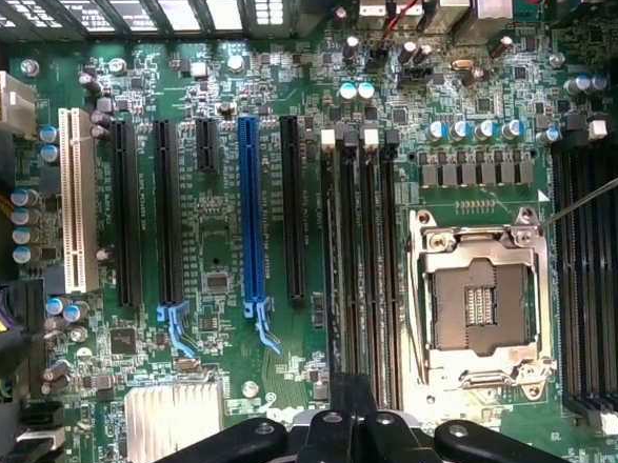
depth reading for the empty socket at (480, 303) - 21.6 centimeters
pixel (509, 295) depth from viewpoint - 21.6 centimeters
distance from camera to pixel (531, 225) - 21.4 centimeters
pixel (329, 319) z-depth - 21.2 centimeters
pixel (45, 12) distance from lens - 18.1 centimeters
